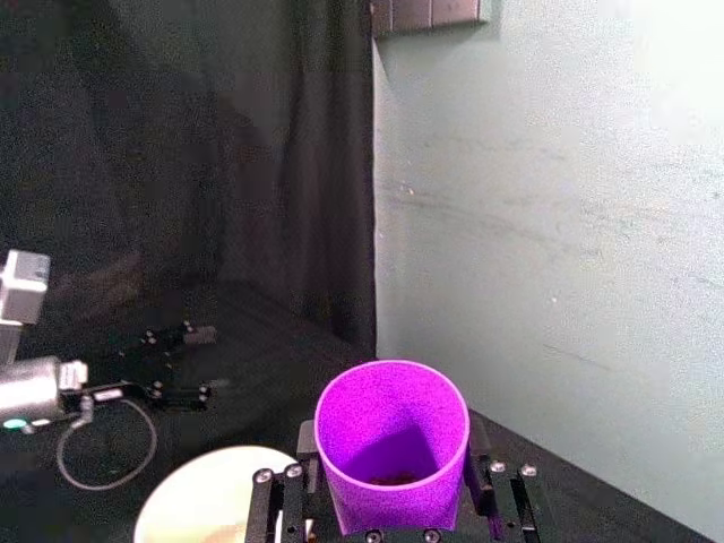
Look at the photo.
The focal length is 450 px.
Prompt: Is it point (74, 135) or point (315, 203) that's closer to the camera? Reply in plain English.
Response: Point (74, 135) sits closer.

Prompt: What's the depth of point (306, 293) in this frame? Reply in plain English.
Response: Close to 103.5 cm.

Prompt: How far from the camera would you say point (591, 165) is? Reply in plain English.
Response: Depth: 65.5 cm.

Prompt: Find the depth of point (704, 270). Reply in plain English.
Response: Looks like 59.1 cm.

Prompt: Which sits further from the lens, point (707, 74) or point (261, 327)? Reply in plain English.
Response: Looks like point (261, 327).

Prompt: Any idea how far point (261, 327) is from point (74, 135)? Reply in plain English.
Response: approx 42.1 cm

